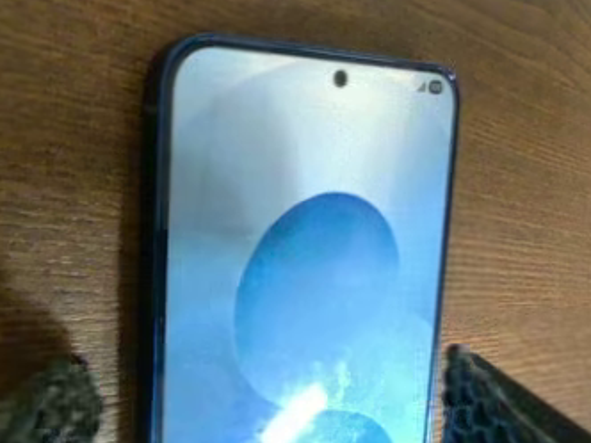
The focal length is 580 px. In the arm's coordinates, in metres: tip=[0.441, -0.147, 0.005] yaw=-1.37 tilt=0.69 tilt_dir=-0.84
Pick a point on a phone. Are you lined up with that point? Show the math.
Phone: pixel (298, 269)
Spot straight below the gripper: (225, 356)
Error right in the image ~ 0.016 m
Error up in the image ~ 0.013 m
Image right, in the arm's axes = (cos(yaw), sin(yaw)) = (cos(-1.37), sin(-1.37)) = (0.199, -0.980)
Image up, in the arm's axes = (-sin(yaw), cos(yaw)) = (0.980, 0.199)
Move = error right * image right + error up * image up = 0.016 * (0.199, -0.980) + 0.013 * (0.980, 0.199) = (0.016, -0.013) m
Target = tip + move = (0.441, -0.147) + (0.016, -0.013) = (0.457, -0.160) m
Distance to move = sqrt(0.016**2 + (-0.013)**2) = 0.021 m
Lined up (within 0.02 m)? 0.021 >= 0.02, so no
